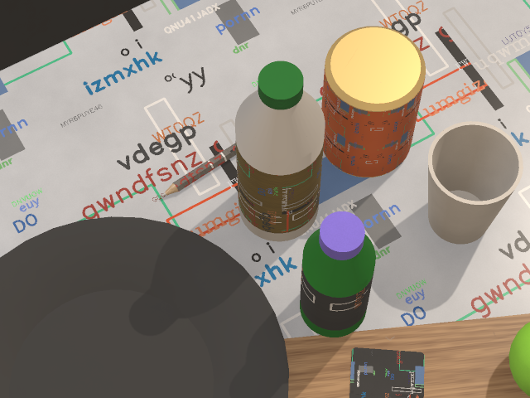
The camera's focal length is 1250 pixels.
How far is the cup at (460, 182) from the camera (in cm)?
88.9
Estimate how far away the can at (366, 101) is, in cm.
93.8
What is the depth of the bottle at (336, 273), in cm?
86.3
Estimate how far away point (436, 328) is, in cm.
93.5
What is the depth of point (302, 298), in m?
0.909
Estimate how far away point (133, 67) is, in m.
1.041
